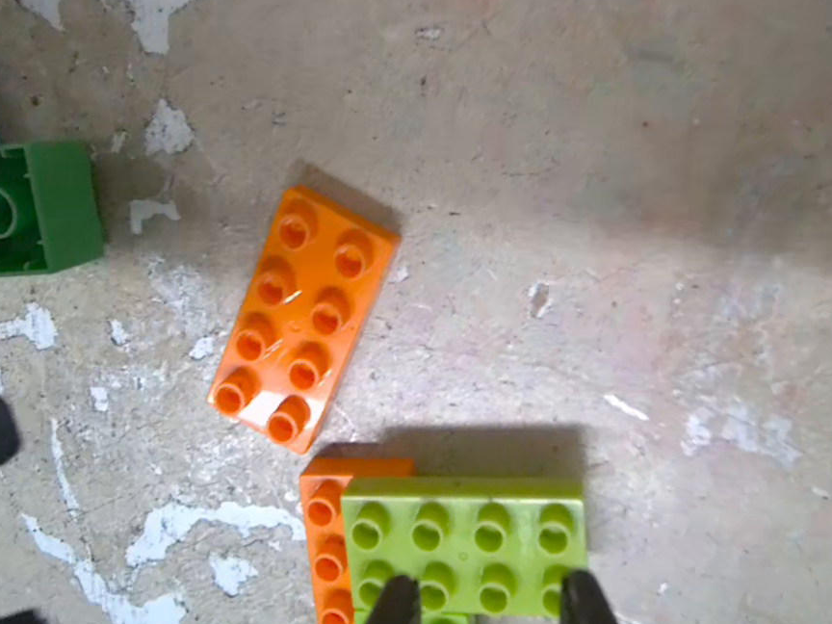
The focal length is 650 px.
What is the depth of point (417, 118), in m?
0.169
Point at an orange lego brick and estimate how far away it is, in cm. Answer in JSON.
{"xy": [324, 265], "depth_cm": 17.0}
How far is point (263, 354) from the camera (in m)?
0.172
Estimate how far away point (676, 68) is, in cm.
15.8
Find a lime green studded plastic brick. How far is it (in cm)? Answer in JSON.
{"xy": [483, 538], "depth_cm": 16.5}
